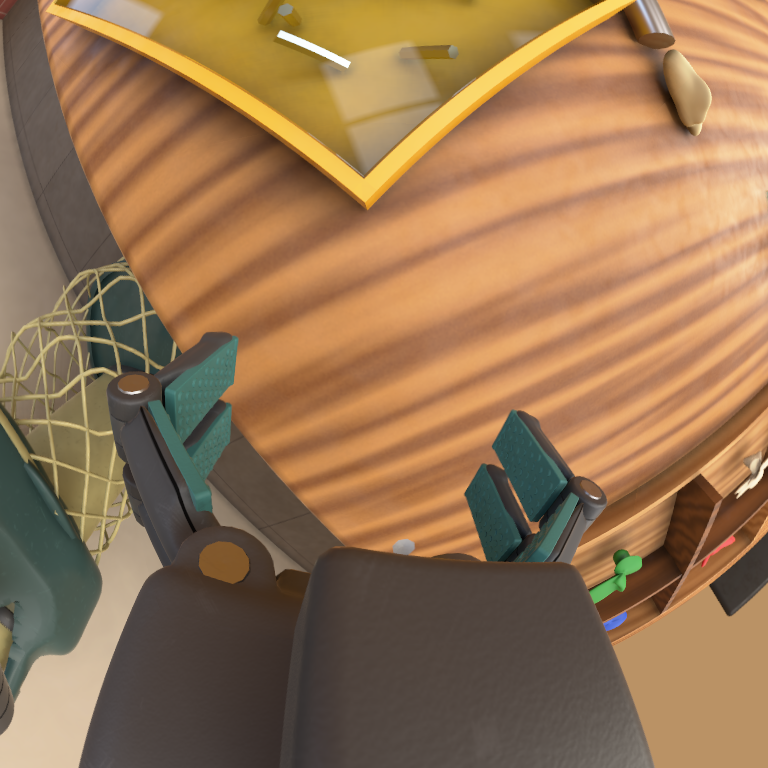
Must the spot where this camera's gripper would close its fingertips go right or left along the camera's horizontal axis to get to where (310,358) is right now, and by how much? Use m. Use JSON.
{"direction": "left", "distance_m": 0.049}

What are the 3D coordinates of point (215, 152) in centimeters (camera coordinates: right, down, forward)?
(-12.2, -16.8, 17.8)

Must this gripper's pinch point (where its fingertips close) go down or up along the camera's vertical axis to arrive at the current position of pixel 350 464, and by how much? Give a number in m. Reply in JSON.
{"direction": "down", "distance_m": 0.057}

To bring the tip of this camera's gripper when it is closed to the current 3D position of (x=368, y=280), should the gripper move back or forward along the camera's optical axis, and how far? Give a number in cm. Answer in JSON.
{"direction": "forward", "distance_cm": 9.3}

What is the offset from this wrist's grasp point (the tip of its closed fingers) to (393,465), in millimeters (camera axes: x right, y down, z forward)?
(16, 58, 167)

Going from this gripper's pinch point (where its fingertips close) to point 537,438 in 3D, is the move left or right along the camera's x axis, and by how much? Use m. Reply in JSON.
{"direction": "right", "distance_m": 0.065}

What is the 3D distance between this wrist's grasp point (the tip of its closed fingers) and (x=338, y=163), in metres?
0.13

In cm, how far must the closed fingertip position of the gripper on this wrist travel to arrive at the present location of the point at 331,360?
12.9

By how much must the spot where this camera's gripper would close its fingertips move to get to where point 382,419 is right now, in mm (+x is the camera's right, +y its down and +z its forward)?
(6, 12, 144)

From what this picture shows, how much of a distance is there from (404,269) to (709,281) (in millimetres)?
337

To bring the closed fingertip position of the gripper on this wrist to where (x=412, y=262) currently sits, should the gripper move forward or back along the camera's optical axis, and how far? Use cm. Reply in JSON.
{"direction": "forward", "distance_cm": 8.8}

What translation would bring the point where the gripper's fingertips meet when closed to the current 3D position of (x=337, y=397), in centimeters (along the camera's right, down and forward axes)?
(-3.0, -0.7, 13.4)

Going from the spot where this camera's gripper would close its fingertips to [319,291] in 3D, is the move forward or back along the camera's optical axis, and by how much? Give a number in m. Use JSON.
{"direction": "forward", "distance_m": 0.095}

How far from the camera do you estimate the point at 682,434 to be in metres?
0.31

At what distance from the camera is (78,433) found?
0.51 m

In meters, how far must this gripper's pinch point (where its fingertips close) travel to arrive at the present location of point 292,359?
0.14

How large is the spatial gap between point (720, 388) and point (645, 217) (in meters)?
0.28

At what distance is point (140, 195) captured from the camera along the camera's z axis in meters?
0.18

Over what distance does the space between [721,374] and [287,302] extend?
51.4 centimetres

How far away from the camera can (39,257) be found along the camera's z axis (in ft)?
2.27
